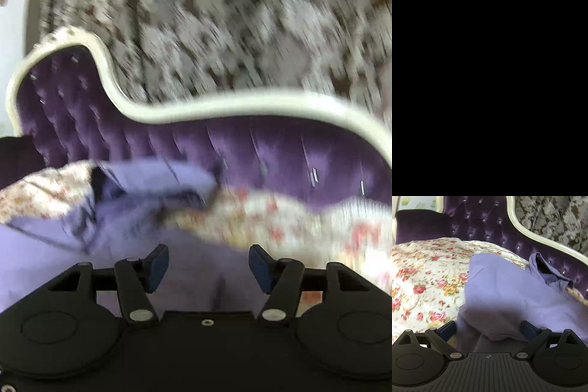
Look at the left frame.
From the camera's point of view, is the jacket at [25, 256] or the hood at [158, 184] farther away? hood
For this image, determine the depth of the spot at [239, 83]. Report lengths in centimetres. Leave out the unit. 44.3
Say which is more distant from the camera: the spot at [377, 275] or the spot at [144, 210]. spot at [144, 210]
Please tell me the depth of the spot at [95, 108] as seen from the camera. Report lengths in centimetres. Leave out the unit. 63.1
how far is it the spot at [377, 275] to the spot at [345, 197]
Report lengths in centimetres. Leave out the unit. 17.8
